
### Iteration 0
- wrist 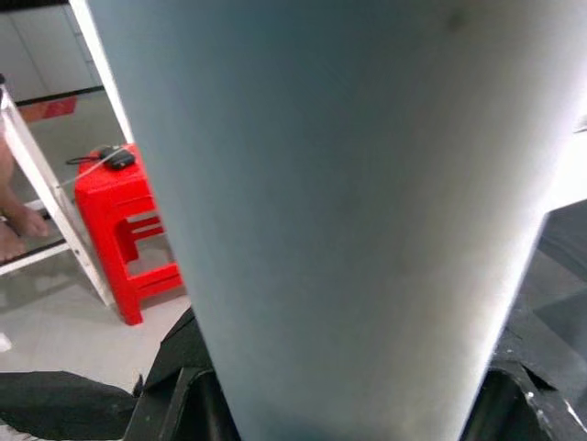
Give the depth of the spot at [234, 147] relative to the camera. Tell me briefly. 4.1 cm.
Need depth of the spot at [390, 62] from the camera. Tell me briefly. Roughly 3.6 cm from the viewpoint.
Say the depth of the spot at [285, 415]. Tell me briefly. Roughly 5.8 cm from the viewpoint.
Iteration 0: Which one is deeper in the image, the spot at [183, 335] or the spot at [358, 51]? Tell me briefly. The spot at [183, 335], by depth.
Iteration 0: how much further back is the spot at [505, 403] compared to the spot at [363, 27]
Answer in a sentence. That's about 2.7 cm.

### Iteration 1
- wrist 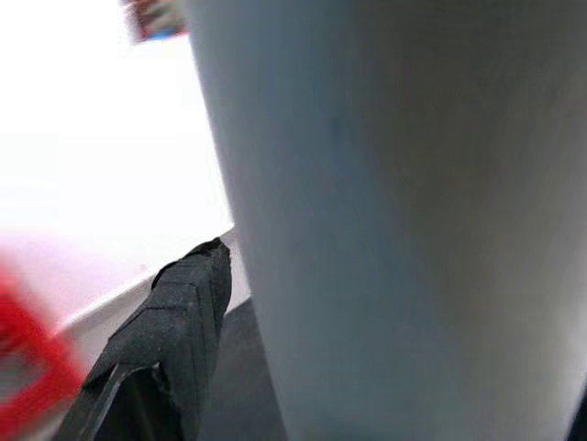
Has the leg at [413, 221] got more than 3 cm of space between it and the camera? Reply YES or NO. YES
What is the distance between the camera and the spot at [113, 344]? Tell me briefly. Somewhere near 6.6 cm.

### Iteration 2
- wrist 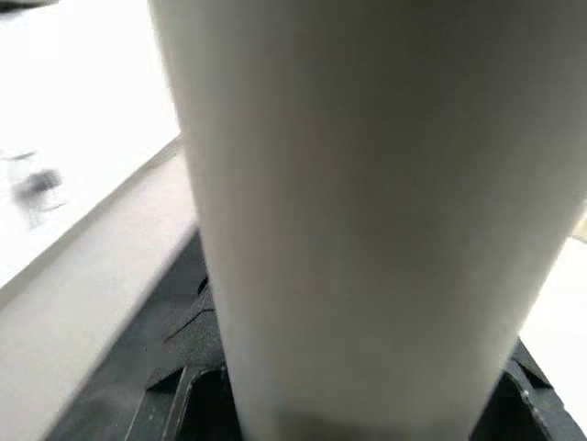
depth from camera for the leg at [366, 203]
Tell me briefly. Depth: 4.0 cm.
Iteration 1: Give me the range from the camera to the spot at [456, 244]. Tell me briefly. About 4.3 cm from the camera.
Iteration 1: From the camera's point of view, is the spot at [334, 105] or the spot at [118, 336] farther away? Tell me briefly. the spot at [118, 336]

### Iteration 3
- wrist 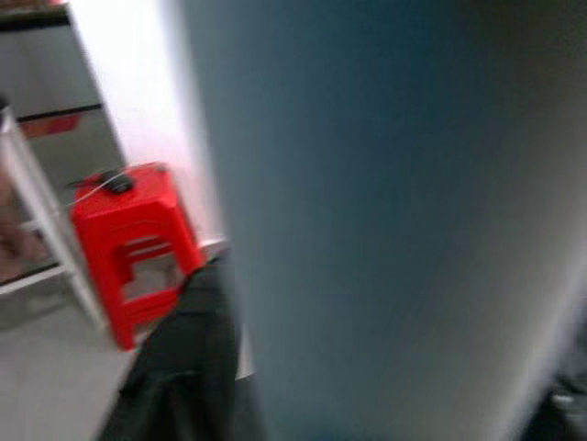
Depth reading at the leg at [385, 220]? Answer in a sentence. That's 4.6 cm.
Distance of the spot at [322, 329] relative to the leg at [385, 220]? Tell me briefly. Somewhere around 2.2 cm.

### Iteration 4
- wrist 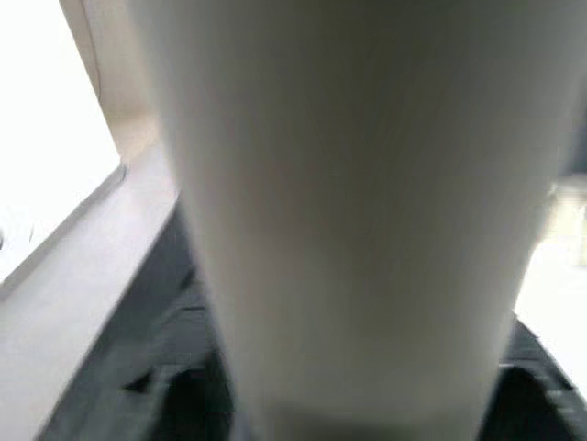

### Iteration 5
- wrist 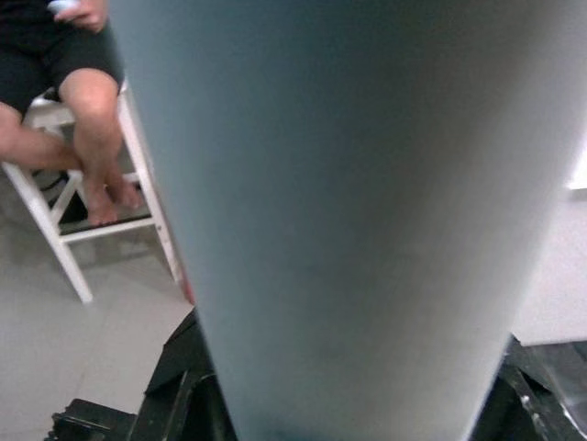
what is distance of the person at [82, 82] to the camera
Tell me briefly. Somewhere near 91.0 cm.
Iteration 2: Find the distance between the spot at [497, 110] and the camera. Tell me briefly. 3.6 cm or so.
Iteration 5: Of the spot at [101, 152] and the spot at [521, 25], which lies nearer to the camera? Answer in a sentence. The spot at [521, 25] is nearer.
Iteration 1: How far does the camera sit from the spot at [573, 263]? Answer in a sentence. It's roughly 4.9 cm from the lens.
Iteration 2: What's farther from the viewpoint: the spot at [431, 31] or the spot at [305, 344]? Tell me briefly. the spot at [305, 344]
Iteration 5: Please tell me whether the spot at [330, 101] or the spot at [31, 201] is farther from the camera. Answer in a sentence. I think the spot at [31, 201].
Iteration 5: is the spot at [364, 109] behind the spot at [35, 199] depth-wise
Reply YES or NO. NO
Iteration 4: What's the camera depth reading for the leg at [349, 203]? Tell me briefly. About 4.1 cm from the camera.
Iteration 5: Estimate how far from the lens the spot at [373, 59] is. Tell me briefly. Depth: 3.7 cm.
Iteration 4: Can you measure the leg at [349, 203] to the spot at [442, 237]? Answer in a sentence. I get 1.2 cm.
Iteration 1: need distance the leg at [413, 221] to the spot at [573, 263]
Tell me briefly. About 2.5 cm, straight-line.
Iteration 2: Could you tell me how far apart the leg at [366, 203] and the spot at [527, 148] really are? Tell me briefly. Just about 1.8 cm.
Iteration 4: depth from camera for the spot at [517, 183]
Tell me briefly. Close to 4.3 cm.
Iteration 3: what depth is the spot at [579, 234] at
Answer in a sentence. That's 4.8 cm.
